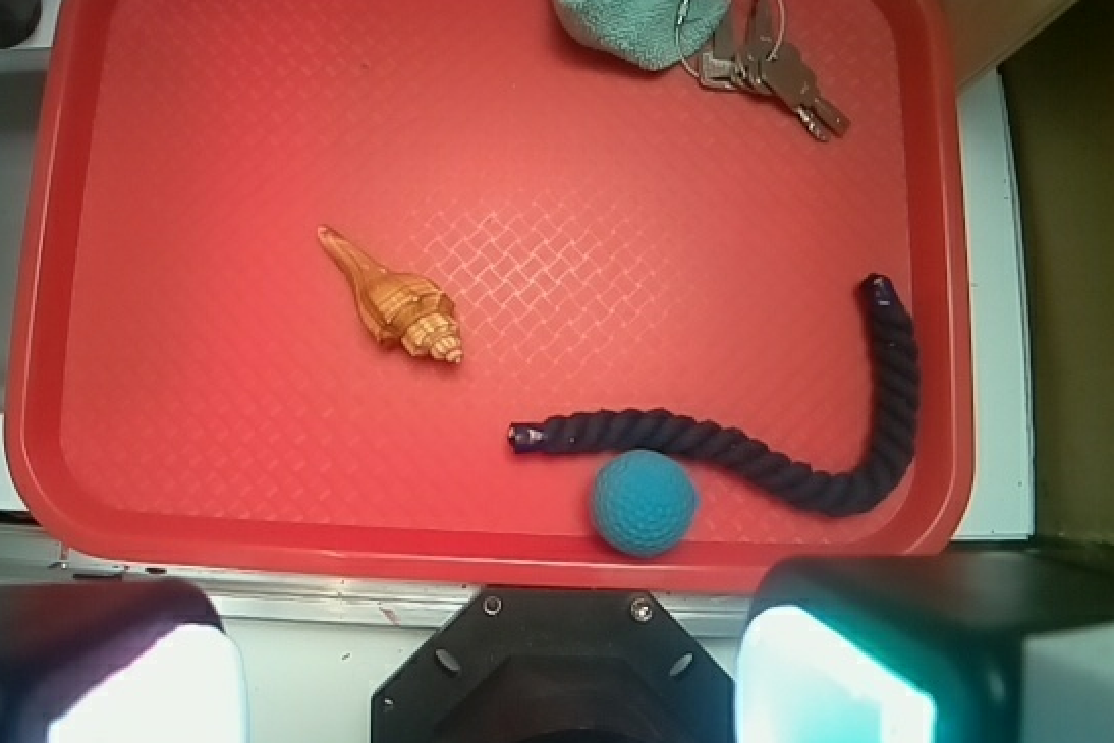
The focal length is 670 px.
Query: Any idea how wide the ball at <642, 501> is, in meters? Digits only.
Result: 0.042
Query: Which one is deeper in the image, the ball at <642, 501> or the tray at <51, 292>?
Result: tray
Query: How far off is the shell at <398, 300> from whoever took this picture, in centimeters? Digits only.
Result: 27.0
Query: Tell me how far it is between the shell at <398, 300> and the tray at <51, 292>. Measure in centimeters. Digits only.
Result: 16.5
